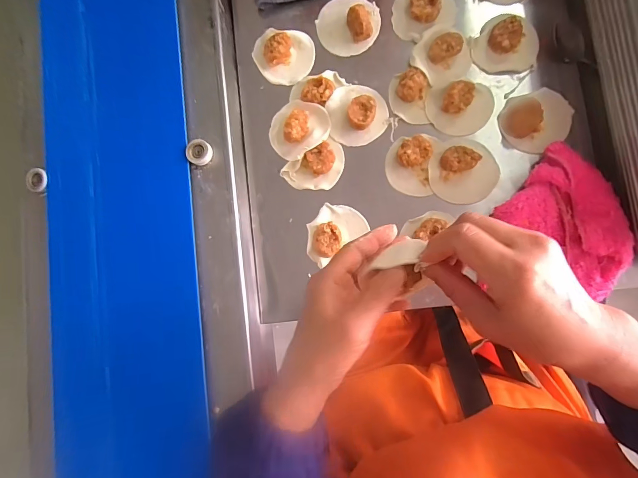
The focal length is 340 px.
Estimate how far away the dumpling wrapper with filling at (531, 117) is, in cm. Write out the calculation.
Endpoints: (497, 120), (572, 120)
Physical span ≈ 9.3 cm
Apparent span = 572 - 497 = 75 px
Depth = focal length * physical span / apparent span = 340 * 9.3 / 75 = 42.2 cm
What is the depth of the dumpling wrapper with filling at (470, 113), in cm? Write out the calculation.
Endpoints: (425, 108), (494, 108)
Physical span ≈ 8.8 cm
Apparent span = 494 - 425 = 69 px
Depth = focal length * physical span / apparent span = 340 * 8.8 / 69 = 43.4 cm
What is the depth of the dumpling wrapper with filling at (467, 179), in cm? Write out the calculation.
Endpoints: (428, 171), (500, 171)
Physical span ≈ 8.9 cm
Apparent span = 500 - 428 = 72 px
Depth = focal length * physical span / apparent span = 340 * 8.9 / 72 = 42.0 cm
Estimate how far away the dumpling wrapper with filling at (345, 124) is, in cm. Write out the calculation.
Endpoints: (325, 108), (388, 108)
Physical span ≈ 8.3 cm
Apparent span = 388 - 325 = 63 px
Depth = focal length * physical span / apparent span = 340 * 8.3 / 63 = 44.8 cm
